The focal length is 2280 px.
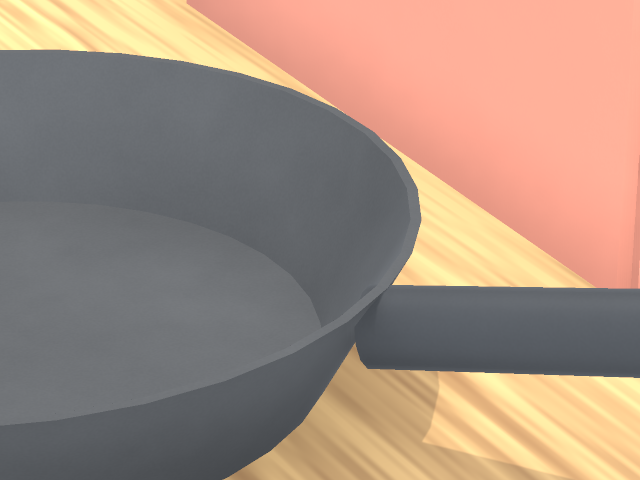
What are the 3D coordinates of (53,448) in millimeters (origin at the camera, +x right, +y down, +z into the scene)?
(-61, 48, 526)

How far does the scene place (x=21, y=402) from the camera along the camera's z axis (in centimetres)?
60.7

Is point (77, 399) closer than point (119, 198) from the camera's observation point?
Yes

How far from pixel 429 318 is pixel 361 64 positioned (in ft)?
0.752

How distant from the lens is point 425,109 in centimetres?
74.6

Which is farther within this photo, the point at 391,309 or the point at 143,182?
the point at 143,182

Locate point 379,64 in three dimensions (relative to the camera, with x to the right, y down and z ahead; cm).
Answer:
(2.0, -5.9, 76.8)

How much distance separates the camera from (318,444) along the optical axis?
59.5 centimetres

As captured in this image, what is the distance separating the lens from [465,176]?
732 millimetres

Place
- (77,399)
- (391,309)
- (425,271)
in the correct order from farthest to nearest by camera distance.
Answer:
(425,271) > (77,399) > (391,309)

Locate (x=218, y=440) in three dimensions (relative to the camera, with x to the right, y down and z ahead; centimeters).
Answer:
(-2.5, 4.9, 55.8)

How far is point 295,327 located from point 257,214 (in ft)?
0.194

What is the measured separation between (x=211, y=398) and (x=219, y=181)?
0.177m

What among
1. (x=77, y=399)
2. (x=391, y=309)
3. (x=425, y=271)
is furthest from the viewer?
(x=425, y=271)

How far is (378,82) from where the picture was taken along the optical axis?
77.2 cm

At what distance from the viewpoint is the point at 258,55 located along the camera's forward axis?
84.9cm

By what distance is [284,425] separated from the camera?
23.01 inches

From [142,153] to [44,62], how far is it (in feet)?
0.144

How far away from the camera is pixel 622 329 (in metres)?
0.542

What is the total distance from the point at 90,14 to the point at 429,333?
363 millimetres

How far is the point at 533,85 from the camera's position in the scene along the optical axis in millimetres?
684

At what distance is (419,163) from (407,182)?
12.3cm
